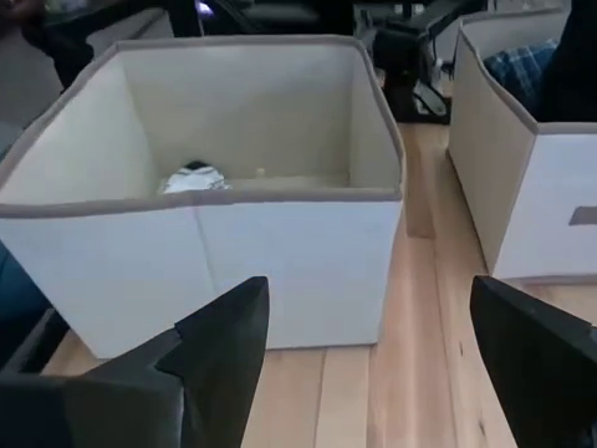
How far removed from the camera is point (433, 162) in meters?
0.63

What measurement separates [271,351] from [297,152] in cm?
28.4

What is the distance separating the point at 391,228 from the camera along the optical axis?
0.30 metres

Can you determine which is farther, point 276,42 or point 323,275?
point 276,42

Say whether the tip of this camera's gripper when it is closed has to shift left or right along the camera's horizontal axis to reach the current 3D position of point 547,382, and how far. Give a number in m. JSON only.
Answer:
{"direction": "right", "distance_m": 0.027}

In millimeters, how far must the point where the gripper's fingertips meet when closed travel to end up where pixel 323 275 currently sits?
230

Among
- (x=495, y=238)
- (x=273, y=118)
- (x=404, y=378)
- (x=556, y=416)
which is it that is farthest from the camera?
(x=273, y=118)

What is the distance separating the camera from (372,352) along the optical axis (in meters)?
0.41

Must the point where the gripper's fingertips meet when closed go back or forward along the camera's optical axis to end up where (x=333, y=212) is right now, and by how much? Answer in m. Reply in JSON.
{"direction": "forward", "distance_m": 0.181}

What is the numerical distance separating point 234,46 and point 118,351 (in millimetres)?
362

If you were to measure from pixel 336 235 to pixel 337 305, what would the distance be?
0.289ft

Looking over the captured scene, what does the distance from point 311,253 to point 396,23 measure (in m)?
0.52

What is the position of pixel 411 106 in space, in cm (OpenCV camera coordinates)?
(20.0, -20.8, 70.4)

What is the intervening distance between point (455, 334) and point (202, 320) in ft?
1.30

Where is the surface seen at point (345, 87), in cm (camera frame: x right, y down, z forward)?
(6.0, -17.4, 51.3)

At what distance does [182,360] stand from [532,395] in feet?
0.21

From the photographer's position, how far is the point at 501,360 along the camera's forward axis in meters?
0.09

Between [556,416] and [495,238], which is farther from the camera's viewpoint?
[495,238]

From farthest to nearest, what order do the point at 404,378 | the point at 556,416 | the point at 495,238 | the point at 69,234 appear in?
the point at 495,238, the point at 404,378, the point at 69,234, the point at 556,416

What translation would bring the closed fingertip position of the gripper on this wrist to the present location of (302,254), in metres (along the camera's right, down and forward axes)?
(-0.014, 0.005, 0.210)

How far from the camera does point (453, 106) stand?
0.60 m

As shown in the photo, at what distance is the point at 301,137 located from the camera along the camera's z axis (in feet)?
1.85

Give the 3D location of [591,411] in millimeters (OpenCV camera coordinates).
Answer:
(46, 29, 59)

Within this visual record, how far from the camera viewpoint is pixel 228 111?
545 mm

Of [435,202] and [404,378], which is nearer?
[404,378]

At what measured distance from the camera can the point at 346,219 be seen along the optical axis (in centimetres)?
29.4

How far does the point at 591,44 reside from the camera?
15.53 inches
